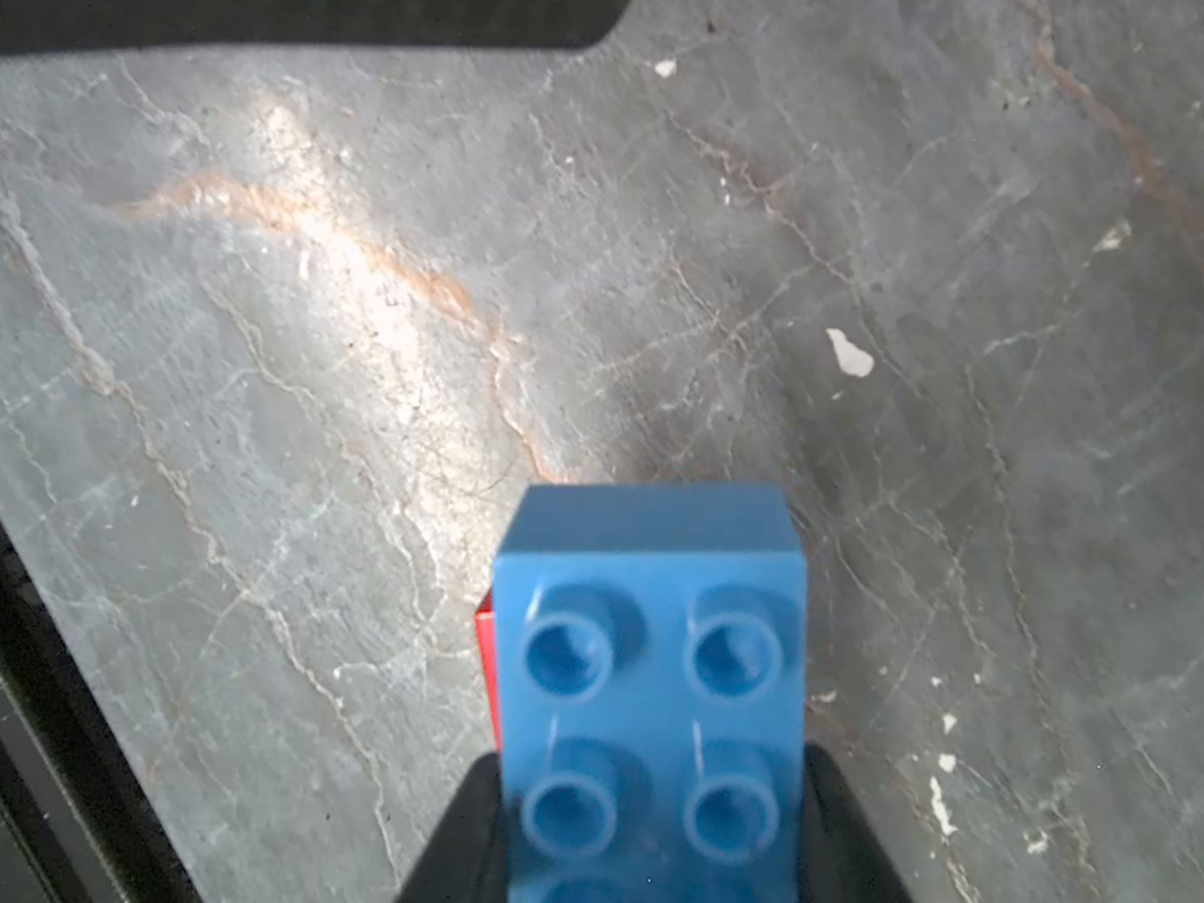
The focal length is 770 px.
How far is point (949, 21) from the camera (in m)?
0.144
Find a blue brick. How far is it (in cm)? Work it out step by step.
Position in the image: (650, 585)
Opposite edges: (502, 761), (800, 761)
Size in the image = 800 - 502 = 298 px
Actual size ≈ 3.1 cm
Depth = focal length · actual size / size in the image = 770 · 3.1 / 298 = 8.0 cm
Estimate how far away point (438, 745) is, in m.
0.175
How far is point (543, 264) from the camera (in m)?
0.156
